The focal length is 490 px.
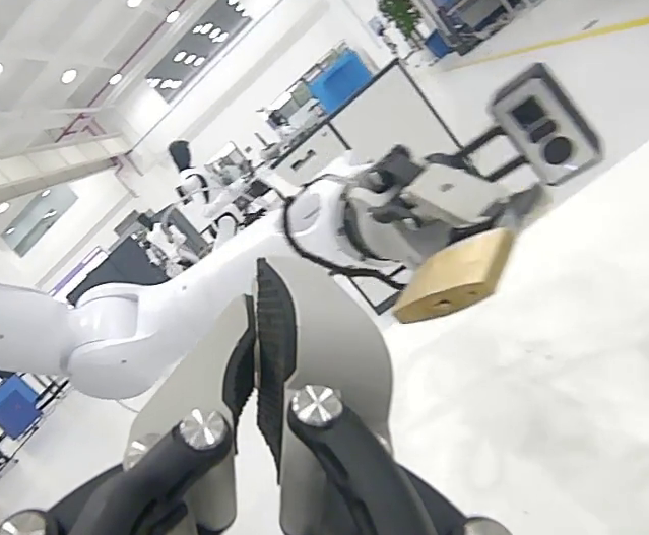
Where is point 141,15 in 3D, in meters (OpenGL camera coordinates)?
(-2.133, 3.021, -5.621)

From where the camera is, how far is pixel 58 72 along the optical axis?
5.16m

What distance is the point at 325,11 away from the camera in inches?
229.90

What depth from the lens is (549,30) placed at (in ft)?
14.98

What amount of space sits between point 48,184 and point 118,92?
56.32 inches

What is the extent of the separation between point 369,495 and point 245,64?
20.241 feet

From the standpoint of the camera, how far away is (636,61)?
9.419 feet

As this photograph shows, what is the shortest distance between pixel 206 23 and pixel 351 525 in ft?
21.76

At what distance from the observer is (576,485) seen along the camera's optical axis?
1.063 feet

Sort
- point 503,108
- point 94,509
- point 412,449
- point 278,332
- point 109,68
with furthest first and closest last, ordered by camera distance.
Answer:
point 109,68, point 412,449, point 503,108, point 278,332, point 94,509

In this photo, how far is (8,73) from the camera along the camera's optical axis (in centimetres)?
448.1

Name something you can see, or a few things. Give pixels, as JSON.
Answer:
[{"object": "padlock", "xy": [456, 275]}]

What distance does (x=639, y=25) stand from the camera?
3.29 metres

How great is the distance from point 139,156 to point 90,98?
1.17 metres

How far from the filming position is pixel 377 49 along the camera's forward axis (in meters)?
5.97

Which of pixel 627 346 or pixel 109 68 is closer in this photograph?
pixel 627 346

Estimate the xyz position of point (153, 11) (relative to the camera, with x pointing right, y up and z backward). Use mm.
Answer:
(-2002, 3086, -5684)

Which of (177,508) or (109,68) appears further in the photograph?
(109,68)
